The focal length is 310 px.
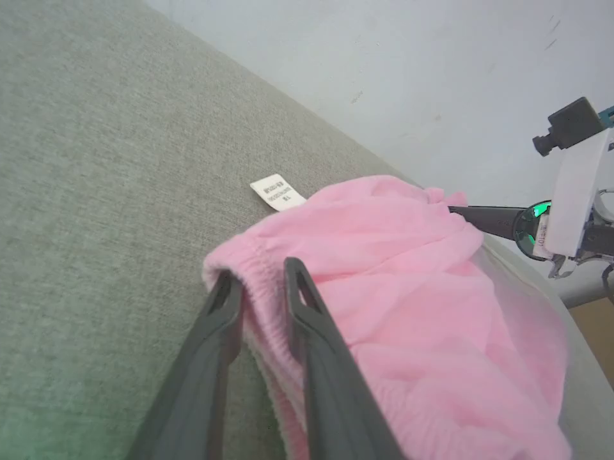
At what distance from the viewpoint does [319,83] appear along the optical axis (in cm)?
43.6

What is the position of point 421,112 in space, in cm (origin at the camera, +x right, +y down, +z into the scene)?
(17.0, -17.5, 48.5)

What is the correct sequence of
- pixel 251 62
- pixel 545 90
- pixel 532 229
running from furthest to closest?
pixel 545 90 > pixel 251 62 > pixel 532 229

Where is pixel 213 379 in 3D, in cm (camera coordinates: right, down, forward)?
(-1.8, 2.9, 6.0)

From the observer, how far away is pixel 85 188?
103 millimetres

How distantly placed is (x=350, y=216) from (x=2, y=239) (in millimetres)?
141

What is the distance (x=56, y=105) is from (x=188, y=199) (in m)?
0.063

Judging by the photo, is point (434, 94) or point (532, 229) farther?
point (434, 94)

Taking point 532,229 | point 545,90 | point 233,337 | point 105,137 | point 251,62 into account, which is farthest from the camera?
point 545,90

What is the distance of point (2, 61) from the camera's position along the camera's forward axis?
108 mm

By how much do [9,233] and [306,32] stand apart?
394 mm

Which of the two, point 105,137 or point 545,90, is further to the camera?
point 545,90

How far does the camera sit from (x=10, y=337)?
0.072 m

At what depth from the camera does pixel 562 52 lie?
1.366 ft

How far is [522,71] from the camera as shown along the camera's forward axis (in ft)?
1.431

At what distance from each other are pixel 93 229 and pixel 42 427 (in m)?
0.056

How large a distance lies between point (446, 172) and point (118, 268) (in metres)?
0.591

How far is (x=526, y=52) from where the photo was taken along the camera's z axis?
1.362ft

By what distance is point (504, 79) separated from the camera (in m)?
0.445

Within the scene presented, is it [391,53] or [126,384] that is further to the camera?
[391,53]

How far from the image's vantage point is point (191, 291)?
0.356 ft

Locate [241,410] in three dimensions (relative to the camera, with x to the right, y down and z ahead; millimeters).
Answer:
(-21, 58, 100)

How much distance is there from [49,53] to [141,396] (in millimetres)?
148
